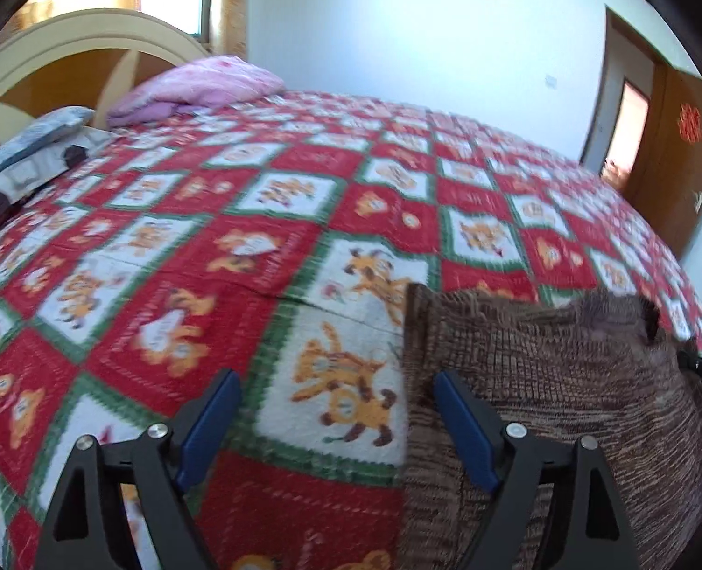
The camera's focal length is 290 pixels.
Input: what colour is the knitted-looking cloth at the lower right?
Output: It's brown.
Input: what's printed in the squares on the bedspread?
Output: Cartoon animals that look like teddy bears.
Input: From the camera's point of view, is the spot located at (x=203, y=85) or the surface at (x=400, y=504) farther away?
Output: the spot located at (x=203, y=85)
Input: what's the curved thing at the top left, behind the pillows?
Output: That's the headboard of the bed.
